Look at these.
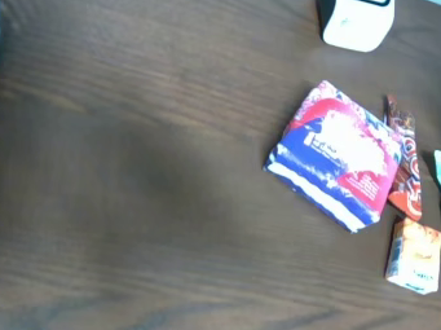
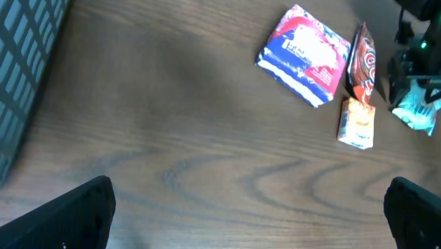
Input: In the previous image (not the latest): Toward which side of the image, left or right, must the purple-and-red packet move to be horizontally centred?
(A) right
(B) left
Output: B
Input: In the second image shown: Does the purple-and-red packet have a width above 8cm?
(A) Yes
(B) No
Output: A
